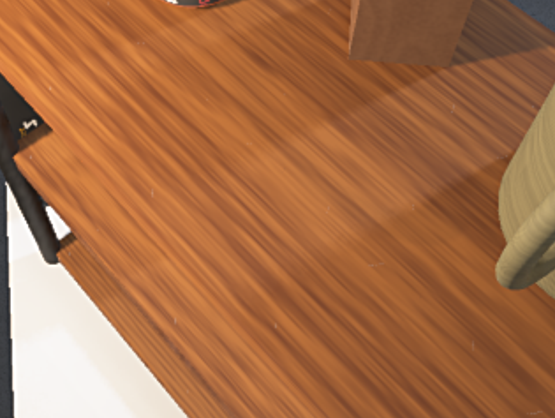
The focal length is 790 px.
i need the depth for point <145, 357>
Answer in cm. 59.5
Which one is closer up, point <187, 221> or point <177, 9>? point <187, 221>
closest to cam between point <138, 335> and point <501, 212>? point <501, 212>
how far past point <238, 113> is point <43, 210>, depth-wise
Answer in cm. 22.8
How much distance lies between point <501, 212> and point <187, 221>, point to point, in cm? 12.4
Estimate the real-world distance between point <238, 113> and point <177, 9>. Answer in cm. 6.8
